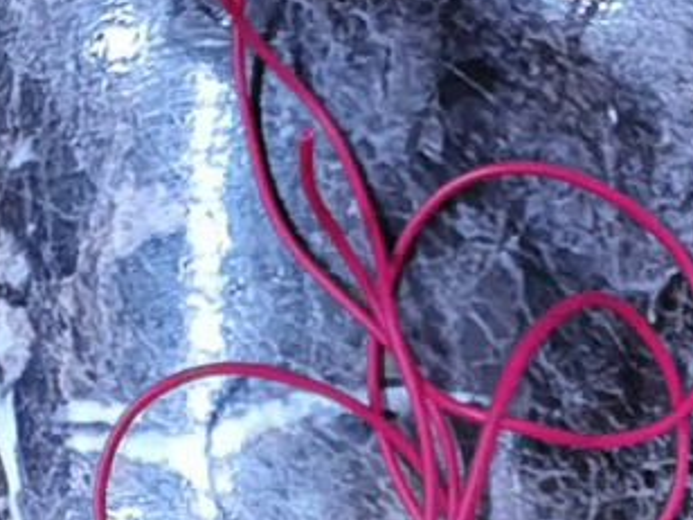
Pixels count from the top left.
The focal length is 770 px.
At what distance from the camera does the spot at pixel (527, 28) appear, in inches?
The depth is 4.5 inches.
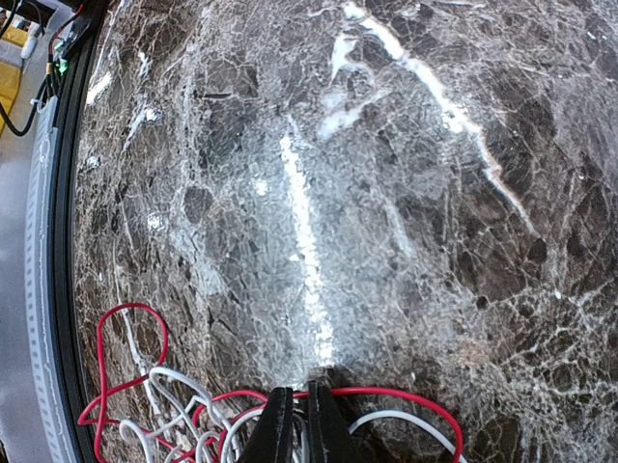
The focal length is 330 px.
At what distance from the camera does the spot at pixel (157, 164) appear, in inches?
The depth is 5.9 inches.
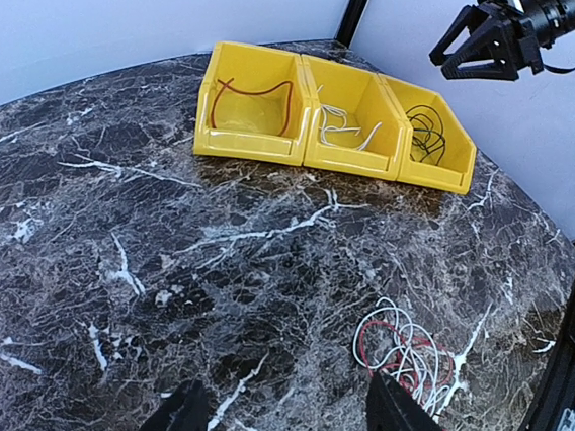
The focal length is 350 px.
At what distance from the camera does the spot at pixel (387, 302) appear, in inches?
The depth is 12.9 inches.
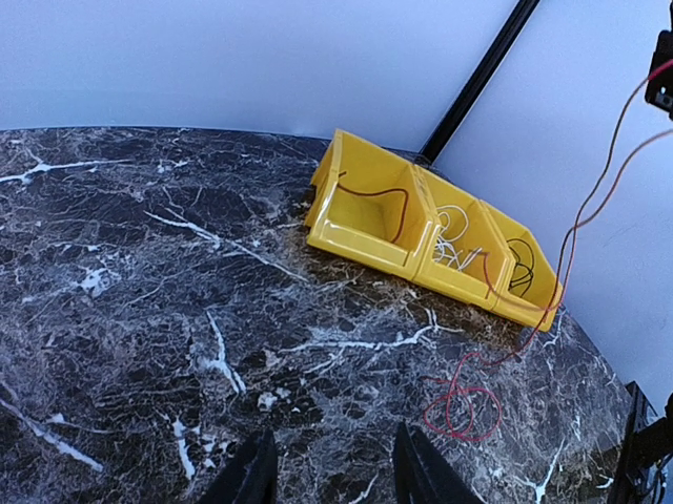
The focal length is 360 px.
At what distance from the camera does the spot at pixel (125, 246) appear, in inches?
The depth is 10.8 inches.
